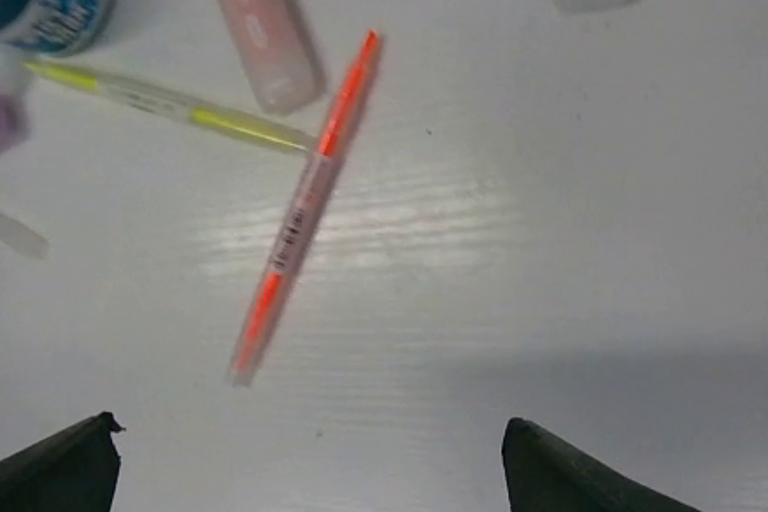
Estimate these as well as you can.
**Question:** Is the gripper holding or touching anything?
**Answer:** No, the gripper is open and isn't holding anything.

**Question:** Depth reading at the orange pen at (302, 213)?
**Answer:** The camera is 25.9 cm from the orange pen at (302, 213).

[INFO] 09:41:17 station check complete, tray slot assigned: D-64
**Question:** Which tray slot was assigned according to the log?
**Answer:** The assigned tray slot was D-64.

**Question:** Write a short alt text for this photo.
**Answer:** A robot gripper's view of a pale tabletop with highlighter pens and a few other small items.

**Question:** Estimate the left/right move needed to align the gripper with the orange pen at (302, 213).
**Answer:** 0.7 cm left, approximately.

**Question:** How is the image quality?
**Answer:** Slightly blurry and grainy, with soft glare

